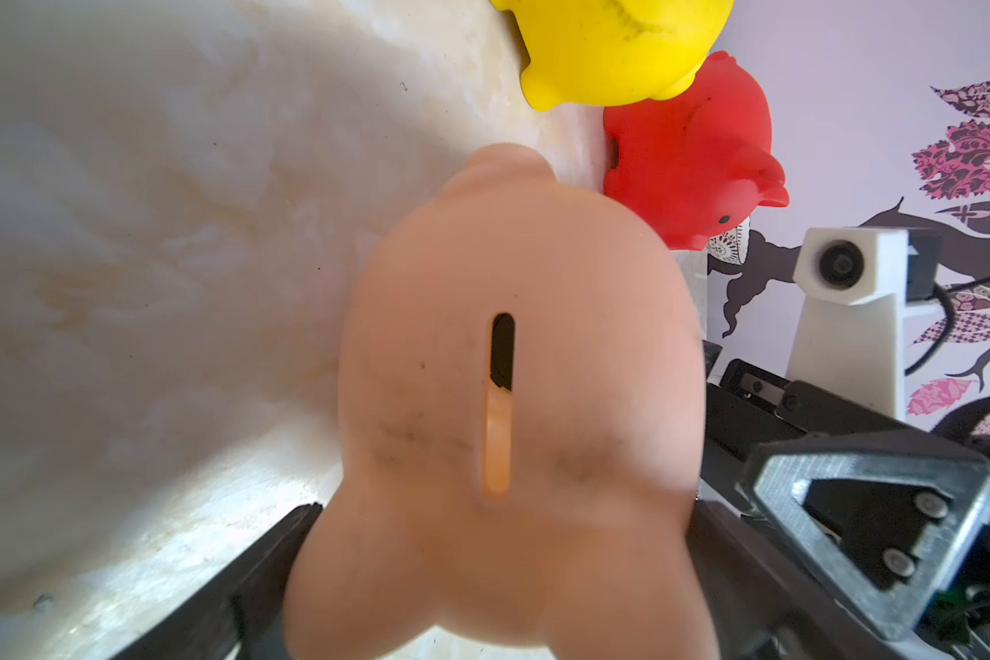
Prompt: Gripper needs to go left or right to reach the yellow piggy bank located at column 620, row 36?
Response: right

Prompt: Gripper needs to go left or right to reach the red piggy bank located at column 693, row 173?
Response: right

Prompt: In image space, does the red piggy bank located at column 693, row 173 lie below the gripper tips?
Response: no

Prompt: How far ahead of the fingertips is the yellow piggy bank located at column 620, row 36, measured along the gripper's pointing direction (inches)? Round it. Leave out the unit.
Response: 5

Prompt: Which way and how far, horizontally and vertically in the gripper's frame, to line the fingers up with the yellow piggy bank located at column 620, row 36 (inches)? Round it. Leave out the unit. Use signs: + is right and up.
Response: 2, 4

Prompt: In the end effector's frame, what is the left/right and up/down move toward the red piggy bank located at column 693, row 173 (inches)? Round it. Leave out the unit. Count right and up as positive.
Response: 5, 2

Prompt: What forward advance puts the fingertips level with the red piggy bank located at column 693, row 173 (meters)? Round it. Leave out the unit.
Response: 0.20

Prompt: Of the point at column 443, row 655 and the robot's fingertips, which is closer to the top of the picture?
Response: the robot's fingertips

